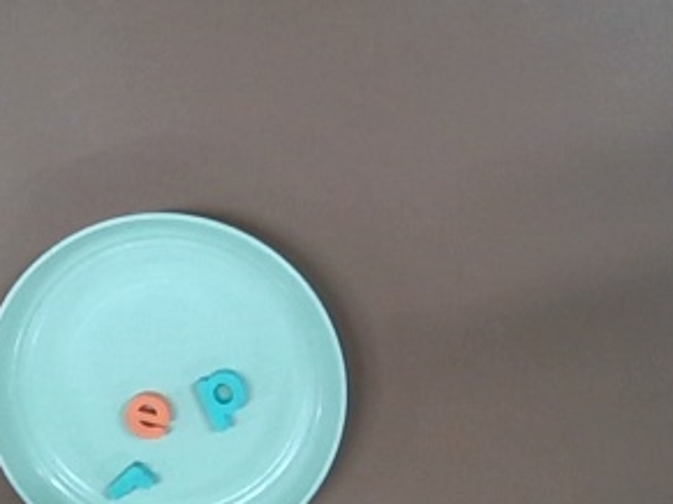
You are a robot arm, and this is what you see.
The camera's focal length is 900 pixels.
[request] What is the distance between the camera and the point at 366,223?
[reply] 497 mm, roughly.
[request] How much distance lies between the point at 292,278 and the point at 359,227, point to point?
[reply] Just about 50 mm.
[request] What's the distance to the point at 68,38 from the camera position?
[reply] 471 mm.
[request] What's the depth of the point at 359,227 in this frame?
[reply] Approximately 497 mm.
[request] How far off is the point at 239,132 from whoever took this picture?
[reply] That's 485 mm.
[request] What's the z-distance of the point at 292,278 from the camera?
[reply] The camera is 475 mm from the point at 292,278.
